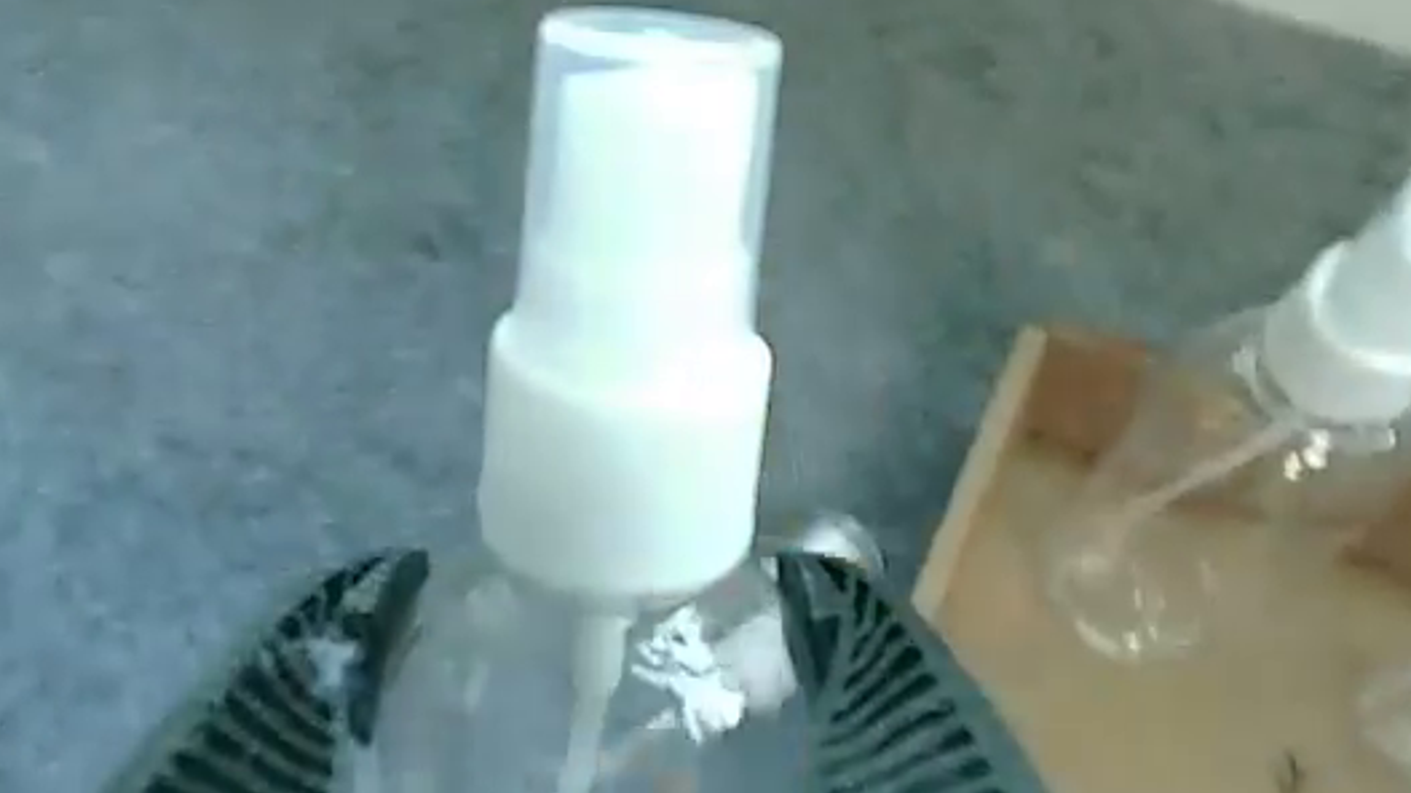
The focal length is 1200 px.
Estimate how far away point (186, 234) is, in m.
0.34
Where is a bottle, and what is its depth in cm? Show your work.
Location: (1273, 416)
Opposite edges: (1218, 324), (1364, 525)
Apparent size = sqrt((1364 - 1218)**2 + (525 - 324)**2) = 248 px
Real size ~ 4.1 cm
Distance = focal length * real size / apparent size = 1200 * 4.1 / 248 = 19.8 cm
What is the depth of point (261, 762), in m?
0.09
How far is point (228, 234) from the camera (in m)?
0.34
